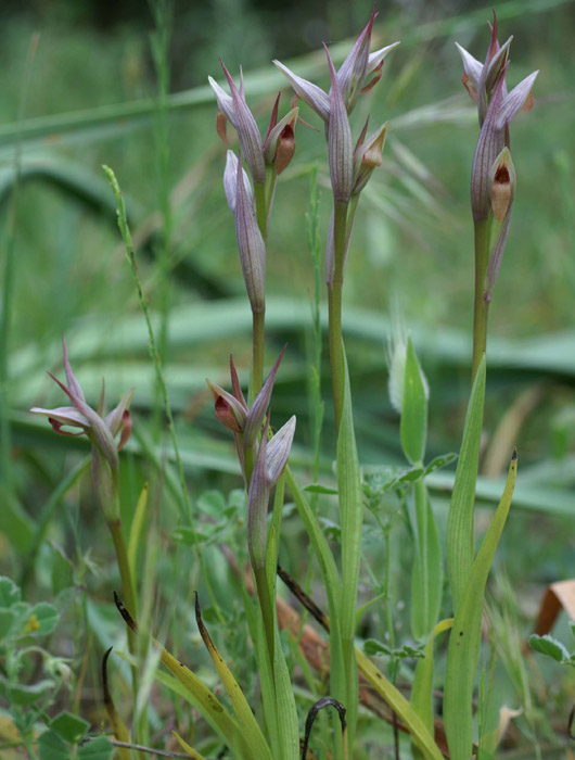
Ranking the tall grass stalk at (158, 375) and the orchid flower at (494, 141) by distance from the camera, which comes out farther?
The tall grass stalk

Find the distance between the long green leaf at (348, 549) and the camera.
277 millimeters

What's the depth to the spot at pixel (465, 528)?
277 millimeters

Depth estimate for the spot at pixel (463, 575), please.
279 millimeters

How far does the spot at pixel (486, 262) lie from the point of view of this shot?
270 millimeters

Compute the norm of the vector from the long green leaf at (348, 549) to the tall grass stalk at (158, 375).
68 millimeters

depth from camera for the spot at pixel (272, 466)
255 millimeters

